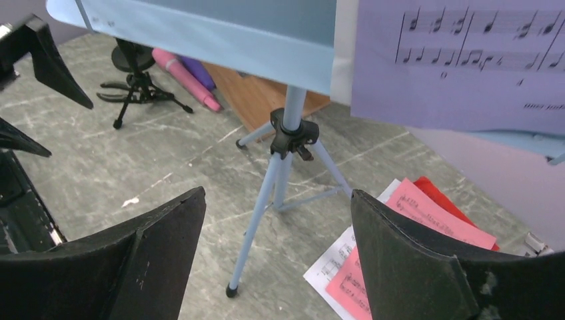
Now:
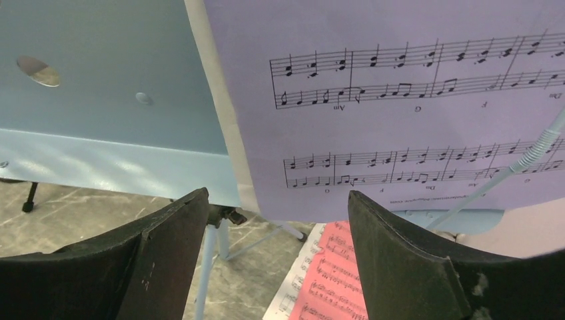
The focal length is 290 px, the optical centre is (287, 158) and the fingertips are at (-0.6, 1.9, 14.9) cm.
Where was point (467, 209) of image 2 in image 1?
out of view
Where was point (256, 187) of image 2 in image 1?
[357, 60]
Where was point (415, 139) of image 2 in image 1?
out of view
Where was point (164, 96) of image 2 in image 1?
out of view
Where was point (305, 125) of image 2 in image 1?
out of view
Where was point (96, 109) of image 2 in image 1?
out of view
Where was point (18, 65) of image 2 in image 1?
out of view
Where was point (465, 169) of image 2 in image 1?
out of view
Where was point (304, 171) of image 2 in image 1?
[424, 38]
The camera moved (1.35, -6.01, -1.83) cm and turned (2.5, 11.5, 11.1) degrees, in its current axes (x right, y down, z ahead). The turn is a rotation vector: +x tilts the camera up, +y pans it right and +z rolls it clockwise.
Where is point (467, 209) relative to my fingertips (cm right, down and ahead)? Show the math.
In image 1: out of view, so can't triangulate
Estimated depth ~ 18.0 cm
Right of the camera = (x - centre x) * depth / focal length = (467 - 287) * 18.0 / 290 = 11.2 cm
Down from the camera = (y - centre y) * depth / focal length = (209 - 158) * 18.0 / 290 = 3.2 cm
From the fingertips = (right, down, depth) - fingertips = (11.2, 3.2, 18.0) - (-0.6, 1.9, 14.9) = (11.8, 1.3, 3.1) cm
Would closing now pinch that exact spot? no
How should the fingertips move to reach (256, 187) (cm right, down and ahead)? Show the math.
In image 1: (357, 60)
Lens distortion: small
Without the rotation = (357, 60) rotated by (-2.5, -11.5, -11.1) degrees = (279, 70)
Disparity in y = 70 - 187 = -117 px
Pixels from centre = 70 - 158 = -88 px
Depth = (focal length * move down - pixels from centre * move ahead) / disparity = (290 * (-6.01) - (-88) * (-1.83)) / (-117) = (-1742.9 - 161.04) / (-117) = -1903.94 / (-117) = 16.3 cm
Right of the camera = (x - centre x) * depth / focal length = (256 - 287) * 16.3 / 290 = -1.7 cm
Down from the camera = (y - centre y) * depth / focal length = (187 - 158) * 16.3 / 290 = 1.6 cm
From the fingertips = (right, down, depth) - fingertips = (-1.7, 1.6, 16.3) - (-0.6, 1.9, 14.9) = (-1.1, -0.3, 1.4) cm
Would closing now pinch that exact spot? maybe
